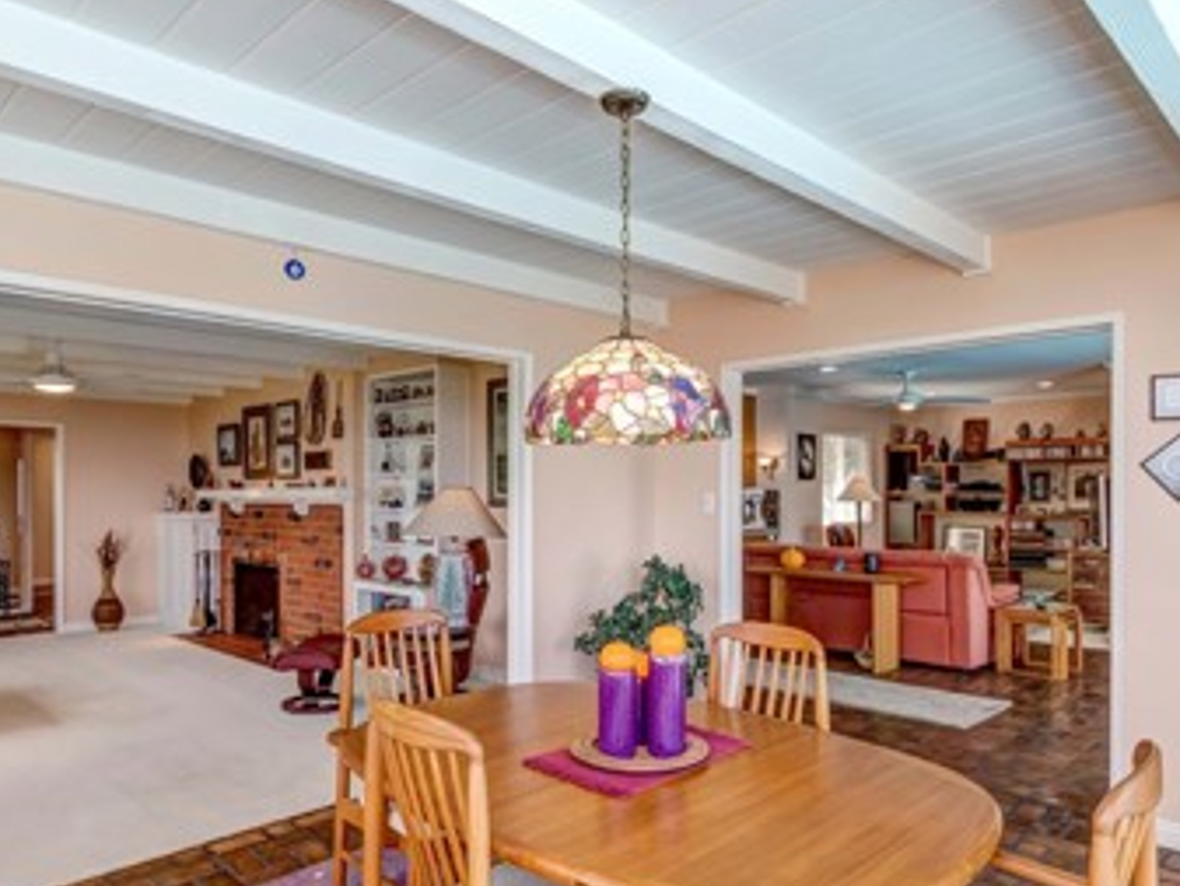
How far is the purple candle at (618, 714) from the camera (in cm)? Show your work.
Edges: (621, 670), (616, 759)
Real size ≈ 20.7 cm
Size in pixels = sqrt((621 - 616)^2 + (759 - 670)^2) = 89 px
Focal length ≈ 880 px
Distance from the camera = focal length * real size / size in pixels = 880 * 20.7 / 89 = 204.7 cm
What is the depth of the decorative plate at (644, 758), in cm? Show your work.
Edges: (574, 759), (710, 753)
Real size ≈ 31.4 cm
Size in pixels = sqrt((710 - 574)^2 + (759 - 753)^2) = 136 px
Distance from the camera = focal length * real size / size in pixels = 880 * 31.4 / 136 = 203.2 cm
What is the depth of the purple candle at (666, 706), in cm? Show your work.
Edges: (667, 654), (664, 759)
Real size ≈ 24.8 cm
Size in pixels = sqrt((667 - 664)^2 + (759 - 654)^2) = 105 px
Distance from the camera = focal length * real size / size in pixels = 880 * 24.8 / 105 = 207.8 cm
